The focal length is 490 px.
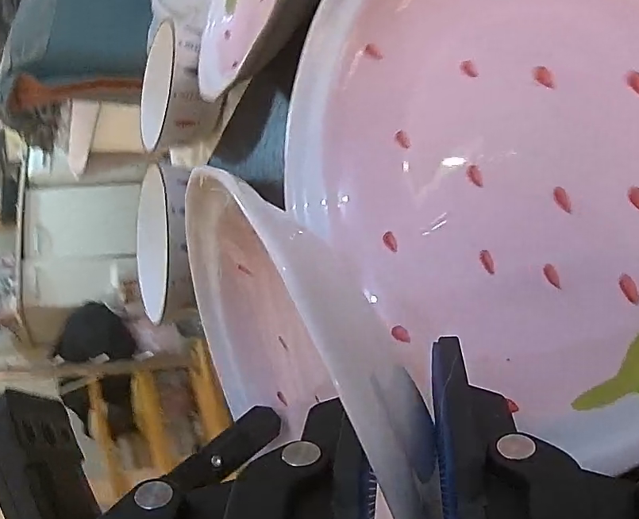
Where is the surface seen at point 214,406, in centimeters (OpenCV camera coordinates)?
(-34.5, 46.6, 149.5)

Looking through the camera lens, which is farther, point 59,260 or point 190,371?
point 59,260

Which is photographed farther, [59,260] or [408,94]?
[59,260]

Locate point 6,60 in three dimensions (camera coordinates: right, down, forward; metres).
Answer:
(-0.405, -0.234, 0.485)

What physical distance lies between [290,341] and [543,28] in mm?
147

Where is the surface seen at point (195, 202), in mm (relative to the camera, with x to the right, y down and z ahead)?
(-56, -25, 214)

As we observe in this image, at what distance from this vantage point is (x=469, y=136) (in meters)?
0.16

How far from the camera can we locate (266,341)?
0.682ft

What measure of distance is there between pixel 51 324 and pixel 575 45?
2.71 metres

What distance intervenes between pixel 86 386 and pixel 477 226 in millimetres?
2004

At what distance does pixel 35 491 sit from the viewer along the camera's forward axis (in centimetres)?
18.5

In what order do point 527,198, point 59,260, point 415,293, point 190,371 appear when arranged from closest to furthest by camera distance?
point 527,198
point 415,293
point 190,371
point 59,260

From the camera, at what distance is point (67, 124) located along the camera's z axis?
898mm

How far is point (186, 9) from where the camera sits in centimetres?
47.8

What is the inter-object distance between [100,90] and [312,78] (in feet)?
1.55

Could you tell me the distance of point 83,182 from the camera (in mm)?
2593

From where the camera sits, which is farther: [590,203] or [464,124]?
[464,124]

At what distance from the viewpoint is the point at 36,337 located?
2.40m

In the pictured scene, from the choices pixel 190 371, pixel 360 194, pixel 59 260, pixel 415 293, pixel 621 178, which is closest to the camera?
pixel 621 178

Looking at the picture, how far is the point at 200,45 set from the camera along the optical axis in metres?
0.35

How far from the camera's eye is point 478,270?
15.5 centimetres

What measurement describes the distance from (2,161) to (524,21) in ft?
10.56

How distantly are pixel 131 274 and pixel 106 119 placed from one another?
5.523 feet
